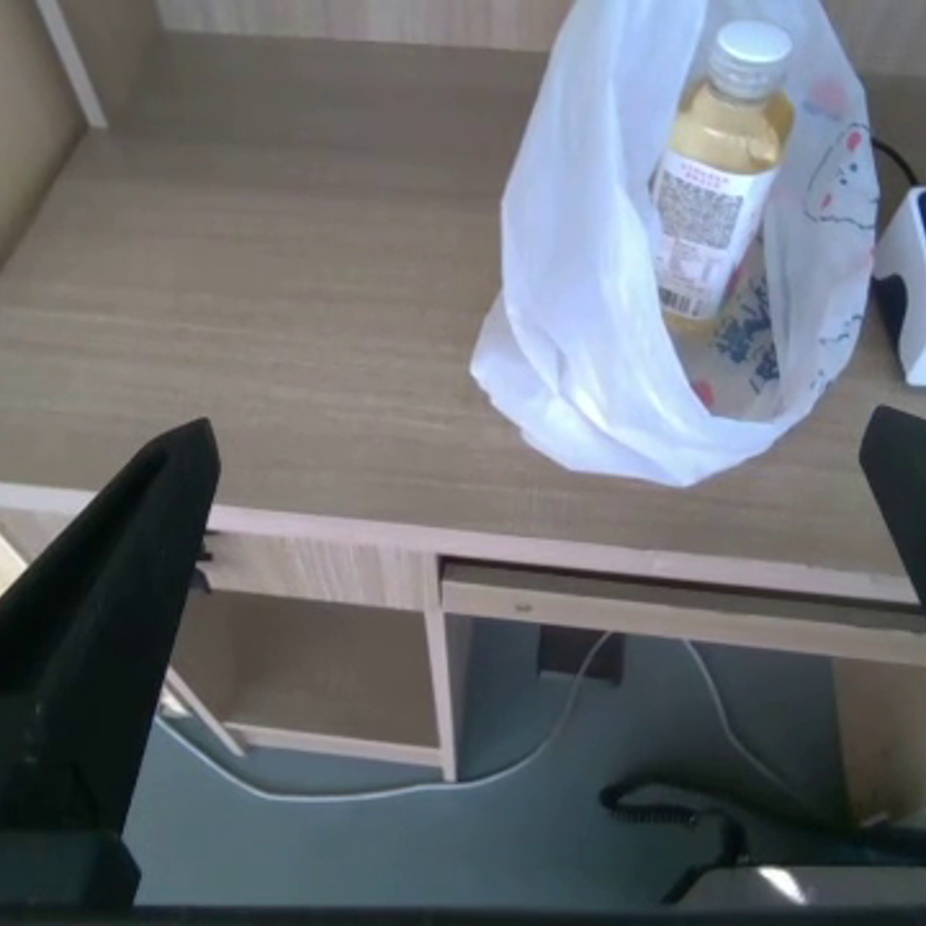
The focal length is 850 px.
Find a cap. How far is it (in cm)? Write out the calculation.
Pixel: (752, 42)
Edges: (711, 59), (788, 59)
Apparent size = 788 - 711 = 77 px
Physical size: about 3.5 cm
Depth = focal length * physical size / apparent size = 850 * 3.5 / 77 = 38.6 cm
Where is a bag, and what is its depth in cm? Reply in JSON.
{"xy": [639, 410], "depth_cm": 39.1}
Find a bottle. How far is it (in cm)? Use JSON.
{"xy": [734, 124], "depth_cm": 41.7}
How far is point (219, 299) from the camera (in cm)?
53.7
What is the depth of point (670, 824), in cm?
102.3
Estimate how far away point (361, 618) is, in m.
1.041
